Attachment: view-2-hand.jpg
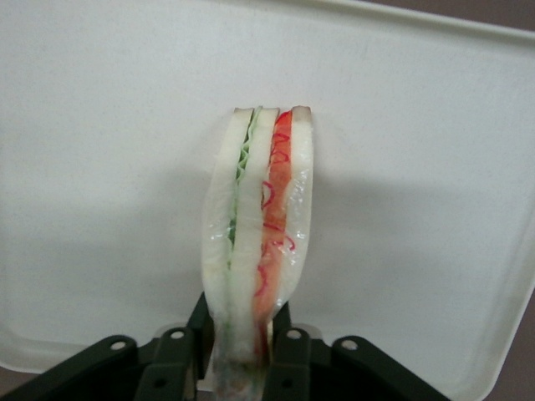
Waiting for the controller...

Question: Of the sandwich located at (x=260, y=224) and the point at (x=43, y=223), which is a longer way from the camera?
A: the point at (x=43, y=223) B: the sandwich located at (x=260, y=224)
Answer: A

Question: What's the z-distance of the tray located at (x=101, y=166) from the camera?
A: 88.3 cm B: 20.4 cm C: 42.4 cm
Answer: B

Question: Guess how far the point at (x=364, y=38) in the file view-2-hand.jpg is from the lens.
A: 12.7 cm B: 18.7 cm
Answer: B

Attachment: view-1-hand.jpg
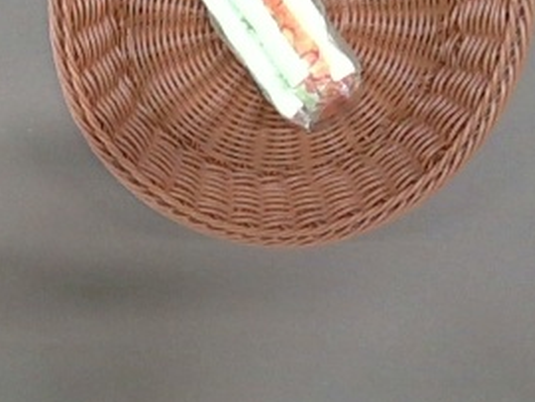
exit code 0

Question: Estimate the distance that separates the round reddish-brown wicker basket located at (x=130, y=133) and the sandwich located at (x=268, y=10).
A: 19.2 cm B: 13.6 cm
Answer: B

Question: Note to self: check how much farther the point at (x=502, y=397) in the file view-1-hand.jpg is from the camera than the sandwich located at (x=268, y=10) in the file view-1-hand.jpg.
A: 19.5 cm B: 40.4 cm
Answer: A

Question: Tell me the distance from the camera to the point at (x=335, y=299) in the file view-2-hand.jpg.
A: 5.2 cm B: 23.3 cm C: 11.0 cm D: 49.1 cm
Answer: B

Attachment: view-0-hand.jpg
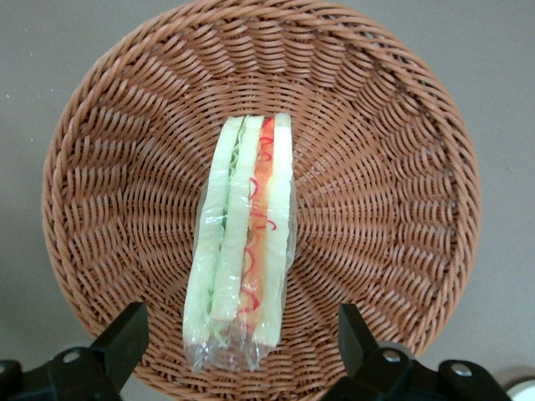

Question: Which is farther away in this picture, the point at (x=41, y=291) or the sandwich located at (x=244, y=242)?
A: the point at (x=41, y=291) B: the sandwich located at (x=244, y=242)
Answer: A

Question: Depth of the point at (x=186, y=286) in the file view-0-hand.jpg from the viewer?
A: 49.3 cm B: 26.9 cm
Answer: B

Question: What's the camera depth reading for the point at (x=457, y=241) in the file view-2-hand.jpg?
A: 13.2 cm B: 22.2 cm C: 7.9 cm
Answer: B

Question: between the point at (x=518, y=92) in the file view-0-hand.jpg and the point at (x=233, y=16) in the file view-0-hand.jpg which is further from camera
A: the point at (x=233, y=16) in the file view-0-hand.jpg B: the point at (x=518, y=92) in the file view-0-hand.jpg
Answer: B

